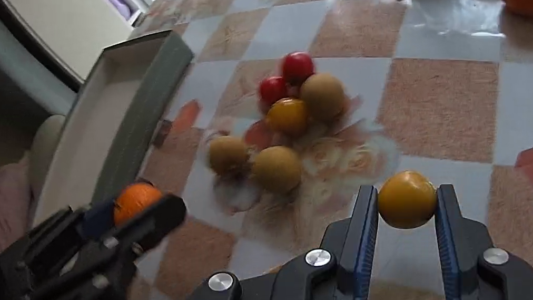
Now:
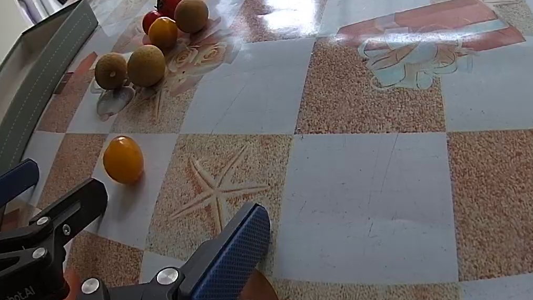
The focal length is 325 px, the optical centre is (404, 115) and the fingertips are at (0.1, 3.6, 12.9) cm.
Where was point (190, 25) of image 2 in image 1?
[325, 114]
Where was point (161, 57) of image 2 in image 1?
[295, 160]
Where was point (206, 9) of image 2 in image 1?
[340, 89]
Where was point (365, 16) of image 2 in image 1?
out of view
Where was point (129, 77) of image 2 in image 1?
[257, 177]
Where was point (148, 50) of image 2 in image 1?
[279, 155]
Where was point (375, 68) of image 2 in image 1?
out of view
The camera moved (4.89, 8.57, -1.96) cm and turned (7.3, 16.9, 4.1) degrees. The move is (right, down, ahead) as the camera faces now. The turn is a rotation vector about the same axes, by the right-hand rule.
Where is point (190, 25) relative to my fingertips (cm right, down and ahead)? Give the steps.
Same point in image 1: (325, 114)
Lens distortion: too large to triangulate
Depth ≈ 17.6 cm
Right of the camera ≈ -14.3 cm
Down from the camera ≈ -6.0 cm
Offset = (right, down, depth) − fingertips = (-14.3, -6.0, 17.6) − (0.1, 3.6, 12.9) = (-14.4, -9.6, 4.7) cm
If I closed now, would that point be between the fingertips? no
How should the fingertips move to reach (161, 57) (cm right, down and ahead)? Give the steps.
Same point in image 1: (295, 160)
Lens distortion: too large to triangulate
Depth ≈ 15.3 cm
Right of the camera ≈ -14.7 cm
Down from the camera ≈ -3.5 cm
Offset = (right, down, depth) − fingertips = (-14.7, -3.5, 15.3) − (0.1, 3.6, 12.9) = (-14.8, -7.1, 2.4) cm
If I closed now, would that point be between the fingertips? no
